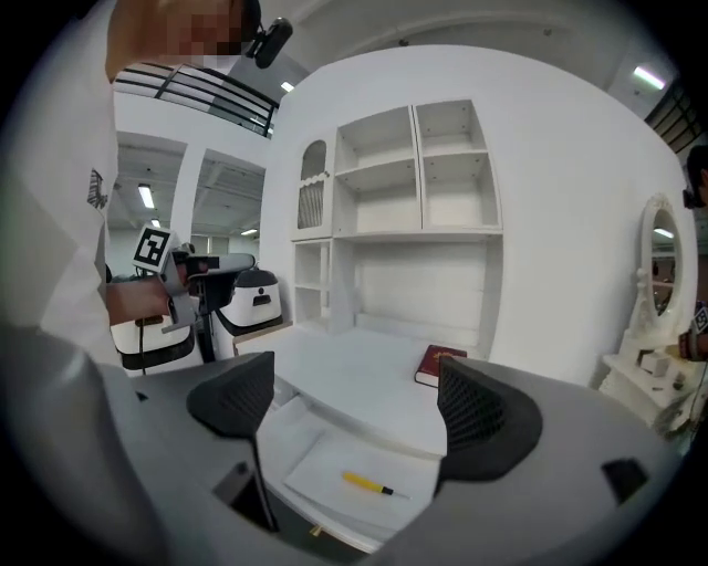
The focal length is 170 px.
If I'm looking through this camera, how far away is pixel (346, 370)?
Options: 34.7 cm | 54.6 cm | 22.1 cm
54.6 cm

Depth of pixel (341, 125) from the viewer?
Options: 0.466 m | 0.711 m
0.711 m

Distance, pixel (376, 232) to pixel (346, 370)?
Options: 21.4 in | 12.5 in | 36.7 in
21.4 in

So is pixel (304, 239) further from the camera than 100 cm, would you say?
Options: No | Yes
No

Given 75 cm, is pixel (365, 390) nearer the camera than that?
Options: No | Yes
Yes

